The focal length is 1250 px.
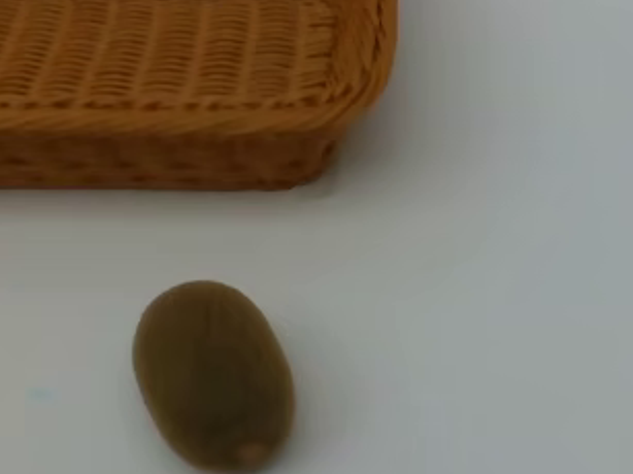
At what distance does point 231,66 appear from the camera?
0.619m

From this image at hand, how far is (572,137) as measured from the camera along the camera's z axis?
1.847 ft

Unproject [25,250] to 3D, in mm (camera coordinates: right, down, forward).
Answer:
(-121, 6, 531)

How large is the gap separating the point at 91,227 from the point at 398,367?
0.495 ft

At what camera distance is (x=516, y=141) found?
0.562m

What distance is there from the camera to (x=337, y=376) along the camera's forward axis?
474mm

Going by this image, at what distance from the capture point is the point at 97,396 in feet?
1.555

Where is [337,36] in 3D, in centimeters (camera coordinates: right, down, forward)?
(1.0, -9.8, 61.5)

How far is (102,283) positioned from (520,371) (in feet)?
0.569

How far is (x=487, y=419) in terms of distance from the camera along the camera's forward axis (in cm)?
45.7

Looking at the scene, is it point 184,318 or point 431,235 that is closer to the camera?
point 184,318

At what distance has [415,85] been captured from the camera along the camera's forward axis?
593 mm

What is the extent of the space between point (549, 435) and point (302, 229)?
0.467 ft

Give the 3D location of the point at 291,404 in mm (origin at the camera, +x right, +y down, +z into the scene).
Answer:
(-9, 59, 435)

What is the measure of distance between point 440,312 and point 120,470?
0.138m

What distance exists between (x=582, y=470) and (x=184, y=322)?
0.149m

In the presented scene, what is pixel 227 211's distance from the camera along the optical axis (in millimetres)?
541

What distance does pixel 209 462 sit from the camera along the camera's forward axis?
1.384ft

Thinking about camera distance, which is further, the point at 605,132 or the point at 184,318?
the point at 605,132

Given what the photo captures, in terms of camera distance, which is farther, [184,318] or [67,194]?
[67,194]

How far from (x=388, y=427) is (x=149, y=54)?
0.262 m
